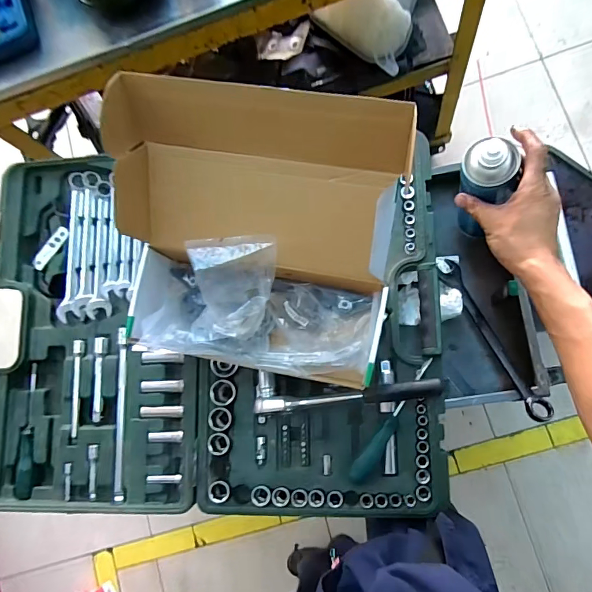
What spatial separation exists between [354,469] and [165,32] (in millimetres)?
731

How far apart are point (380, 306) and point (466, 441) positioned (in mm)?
1031

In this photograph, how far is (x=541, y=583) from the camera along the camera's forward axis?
111.7cm

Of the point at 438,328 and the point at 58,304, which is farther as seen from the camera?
the point at 58,304

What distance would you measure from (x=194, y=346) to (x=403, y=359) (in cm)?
27.4

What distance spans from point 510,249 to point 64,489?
0.662m

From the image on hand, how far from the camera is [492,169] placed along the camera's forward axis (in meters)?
0.469

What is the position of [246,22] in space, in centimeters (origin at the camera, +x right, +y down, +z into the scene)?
(-7.8, -45.1, 74.0)

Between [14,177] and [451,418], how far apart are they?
1266 millimetres

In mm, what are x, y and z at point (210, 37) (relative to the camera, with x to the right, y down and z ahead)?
(-140, -431, 752)

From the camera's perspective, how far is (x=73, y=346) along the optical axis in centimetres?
63.5

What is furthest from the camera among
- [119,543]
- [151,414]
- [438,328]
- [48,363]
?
[119,543]

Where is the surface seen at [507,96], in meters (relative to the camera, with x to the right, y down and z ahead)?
(0.741, -0.687, 1.454)

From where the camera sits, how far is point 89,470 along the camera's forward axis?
593mm

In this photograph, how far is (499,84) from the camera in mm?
1460

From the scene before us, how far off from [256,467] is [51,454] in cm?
30.0

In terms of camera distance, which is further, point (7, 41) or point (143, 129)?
point (7, 41)

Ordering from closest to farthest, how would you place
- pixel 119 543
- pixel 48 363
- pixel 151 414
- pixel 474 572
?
1. pixel 474 572
2. pixel 151 414
3. pixel 48 363
4. pixel 119 543

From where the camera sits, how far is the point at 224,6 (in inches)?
28.07

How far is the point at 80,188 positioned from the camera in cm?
68.2

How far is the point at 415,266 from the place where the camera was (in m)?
0.567

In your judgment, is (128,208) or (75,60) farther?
(75,60)

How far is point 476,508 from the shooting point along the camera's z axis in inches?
49.25
